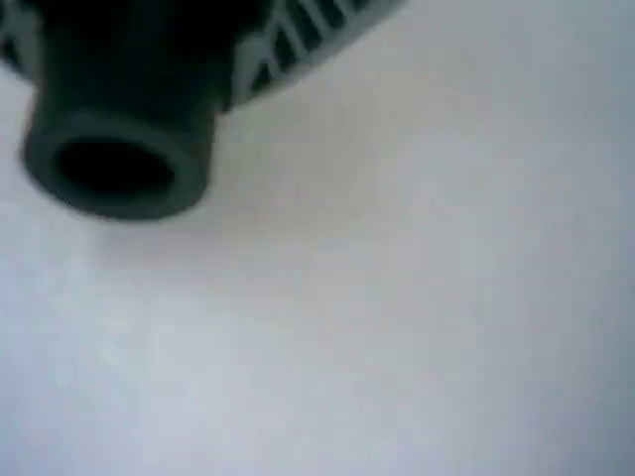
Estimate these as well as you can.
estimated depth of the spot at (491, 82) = 5 inches
